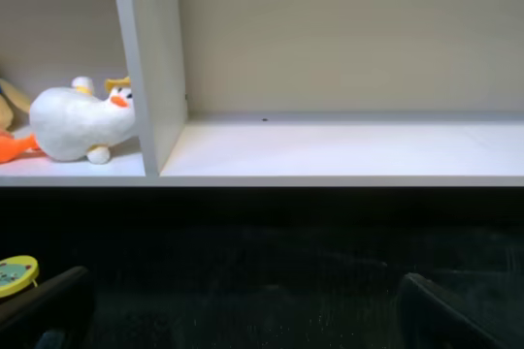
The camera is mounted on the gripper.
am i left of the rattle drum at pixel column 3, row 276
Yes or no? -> No
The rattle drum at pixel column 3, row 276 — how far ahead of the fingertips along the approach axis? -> Approximately 0.134 metres
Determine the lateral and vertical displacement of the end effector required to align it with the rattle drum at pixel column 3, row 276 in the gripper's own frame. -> Left 0.226 metres and down 0.144 metres
